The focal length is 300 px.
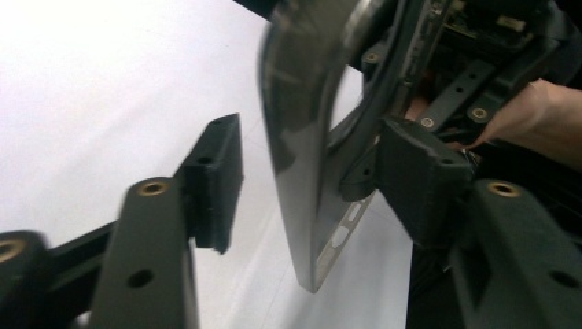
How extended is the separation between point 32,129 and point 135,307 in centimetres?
26.2

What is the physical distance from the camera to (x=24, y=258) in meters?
0.06

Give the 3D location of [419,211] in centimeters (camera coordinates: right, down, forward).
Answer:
(3.9, 1.4, 9.0)

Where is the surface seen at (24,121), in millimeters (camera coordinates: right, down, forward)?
(-213, -35, 235)

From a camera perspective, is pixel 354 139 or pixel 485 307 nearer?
pixel 485 307

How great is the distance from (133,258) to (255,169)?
0.23 metres

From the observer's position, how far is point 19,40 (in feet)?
0.92

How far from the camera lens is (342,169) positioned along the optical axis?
12.8 cm

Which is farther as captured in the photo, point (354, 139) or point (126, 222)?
point (354, 139)

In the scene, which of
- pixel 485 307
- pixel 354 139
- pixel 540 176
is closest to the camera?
pixel 485 307

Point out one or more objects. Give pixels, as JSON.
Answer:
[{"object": "phone", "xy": [295, 115]}]

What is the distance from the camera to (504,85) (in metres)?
0.14

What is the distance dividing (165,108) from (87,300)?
251mm

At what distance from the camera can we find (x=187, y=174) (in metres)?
0.09

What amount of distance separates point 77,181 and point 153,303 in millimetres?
219

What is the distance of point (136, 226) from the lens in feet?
0.22

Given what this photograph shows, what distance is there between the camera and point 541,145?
0.826ft

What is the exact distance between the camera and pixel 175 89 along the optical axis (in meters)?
0.31
